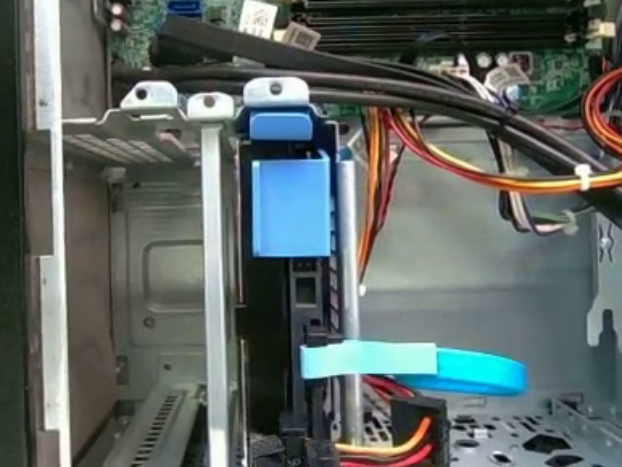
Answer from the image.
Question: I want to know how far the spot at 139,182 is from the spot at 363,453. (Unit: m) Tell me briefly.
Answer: The straight-line distance between the spot at 139,182 and the spot at 363,453 is 0.198m.

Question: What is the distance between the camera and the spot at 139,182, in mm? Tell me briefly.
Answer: From where the picture was taken, the spot at 139,182 is about 317mm away.

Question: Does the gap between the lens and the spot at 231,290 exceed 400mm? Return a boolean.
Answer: false

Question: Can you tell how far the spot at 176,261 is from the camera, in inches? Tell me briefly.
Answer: The spot at 176,261 appears at a camera distance of 12.6in.

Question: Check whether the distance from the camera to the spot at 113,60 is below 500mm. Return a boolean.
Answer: true

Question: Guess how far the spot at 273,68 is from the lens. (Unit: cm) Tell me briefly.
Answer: Along the camera's viewing axis, the spot at 273,68 is 24.2cm out.

